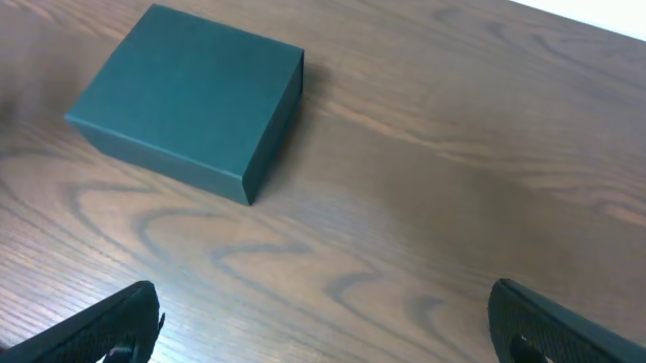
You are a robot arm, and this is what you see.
spatial distance point column 372, row 88 to point column 619, row 182 (centimeters) = 35.5
point column 43, row 47 camera depth (centimeters) = 47.6
point column 406, row 111 depth estimate (centimeters) = 48.1
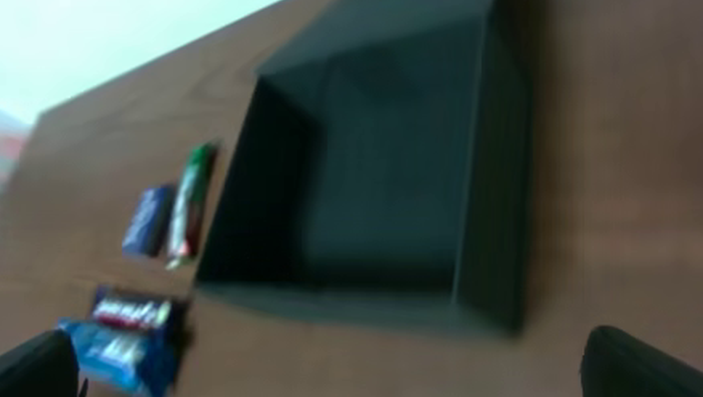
spatial distance point column 572, row 320 to point column 325, row 69 (centimeters) = 24.0
point column 325, row 69 camera depth (centimeters) = 39.6
point column 549, row 111 depth estimate (centimeters) = 34.7
